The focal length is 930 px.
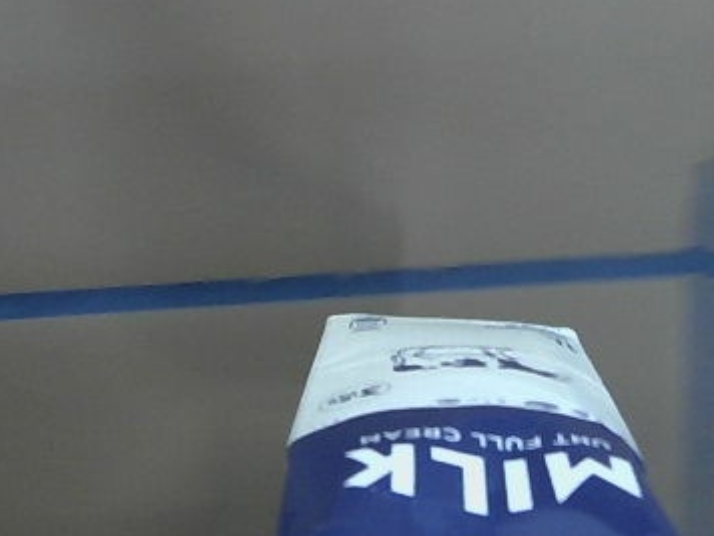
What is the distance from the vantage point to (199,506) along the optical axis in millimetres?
364

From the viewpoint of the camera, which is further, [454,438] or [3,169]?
[3,169]

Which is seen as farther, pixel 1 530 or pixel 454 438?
pixel 1 530

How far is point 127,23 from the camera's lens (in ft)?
1.133

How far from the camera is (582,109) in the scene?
13.68 inches

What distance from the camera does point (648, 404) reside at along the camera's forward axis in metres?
0.360

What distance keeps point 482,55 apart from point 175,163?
122 millimetres

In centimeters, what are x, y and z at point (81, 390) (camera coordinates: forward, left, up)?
(35.9, 10.3, -4.6)

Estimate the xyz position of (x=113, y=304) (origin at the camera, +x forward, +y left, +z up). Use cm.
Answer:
(35.6, 9.1, -1.3)

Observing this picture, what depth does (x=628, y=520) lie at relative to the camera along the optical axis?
16.4 cm

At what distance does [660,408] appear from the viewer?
0.360m

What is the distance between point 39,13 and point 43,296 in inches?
4.11

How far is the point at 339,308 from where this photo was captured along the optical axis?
1.168 feet

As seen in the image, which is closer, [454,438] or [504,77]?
[454,438]

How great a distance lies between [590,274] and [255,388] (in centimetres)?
13.5

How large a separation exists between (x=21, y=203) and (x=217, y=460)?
4.75 inches

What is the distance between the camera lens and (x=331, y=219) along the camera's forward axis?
1.156 feet

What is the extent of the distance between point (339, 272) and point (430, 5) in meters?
0.106

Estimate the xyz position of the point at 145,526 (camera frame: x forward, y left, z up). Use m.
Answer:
(0.365, 0.080, -0.098)

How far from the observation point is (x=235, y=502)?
1.193 feet

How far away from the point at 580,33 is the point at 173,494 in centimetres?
23.3
